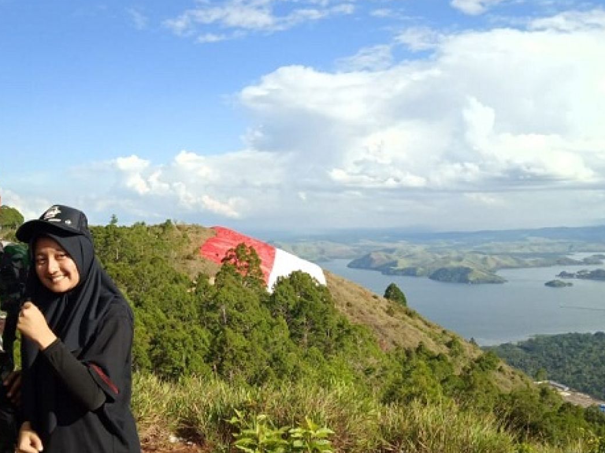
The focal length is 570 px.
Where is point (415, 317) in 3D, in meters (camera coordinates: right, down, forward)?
(10.09, 8.11, 51.47)

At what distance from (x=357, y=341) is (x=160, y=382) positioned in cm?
2226

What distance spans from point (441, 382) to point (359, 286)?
27.7 meters

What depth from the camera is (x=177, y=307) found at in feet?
74.9

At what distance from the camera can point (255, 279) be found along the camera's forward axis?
34.9 meters

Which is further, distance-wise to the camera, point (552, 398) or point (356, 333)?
point (552, 398)

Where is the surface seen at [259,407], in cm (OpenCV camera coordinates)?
(-34, 144, 457)

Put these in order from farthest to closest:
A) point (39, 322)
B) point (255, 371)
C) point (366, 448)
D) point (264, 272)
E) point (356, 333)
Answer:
point (264, 272) → point (356, 333) → point (255, 371) → point (366, 448) → point (39, 322)

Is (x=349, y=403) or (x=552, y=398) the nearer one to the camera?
(x=349, y=403)

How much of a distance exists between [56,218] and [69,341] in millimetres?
461

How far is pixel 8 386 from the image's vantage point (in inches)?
92.1

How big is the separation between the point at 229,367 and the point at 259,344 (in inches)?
99.6

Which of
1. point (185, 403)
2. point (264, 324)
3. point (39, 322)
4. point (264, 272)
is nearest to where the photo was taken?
point (39, 322)

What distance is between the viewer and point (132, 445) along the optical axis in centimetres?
228

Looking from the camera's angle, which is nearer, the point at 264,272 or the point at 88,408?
the point at 88,408

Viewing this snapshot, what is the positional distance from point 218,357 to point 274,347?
2.74m

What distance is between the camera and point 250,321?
23276 millimetres

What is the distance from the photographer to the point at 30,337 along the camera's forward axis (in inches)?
80.7

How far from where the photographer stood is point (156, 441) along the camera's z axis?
4571mm

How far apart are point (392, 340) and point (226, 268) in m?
13.8

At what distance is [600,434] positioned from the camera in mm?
5478

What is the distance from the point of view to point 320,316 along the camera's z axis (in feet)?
91.7

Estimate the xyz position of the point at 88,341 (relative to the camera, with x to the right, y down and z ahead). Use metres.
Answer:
(-0.79, 0.43, 2.11)
